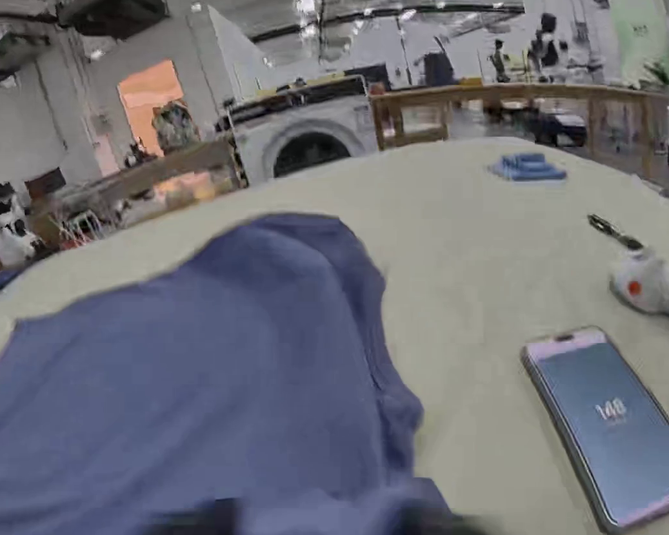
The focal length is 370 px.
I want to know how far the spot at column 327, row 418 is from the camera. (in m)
0.225 m

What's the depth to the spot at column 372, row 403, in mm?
215 mm

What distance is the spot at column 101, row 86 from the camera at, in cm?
543.3 cm

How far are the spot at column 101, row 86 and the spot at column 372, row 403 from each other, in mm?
7597 mm

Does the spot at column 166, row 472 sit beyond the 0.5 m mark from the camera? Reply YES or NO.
NO

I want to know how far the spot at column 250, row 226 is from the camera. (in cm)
48.7 cm

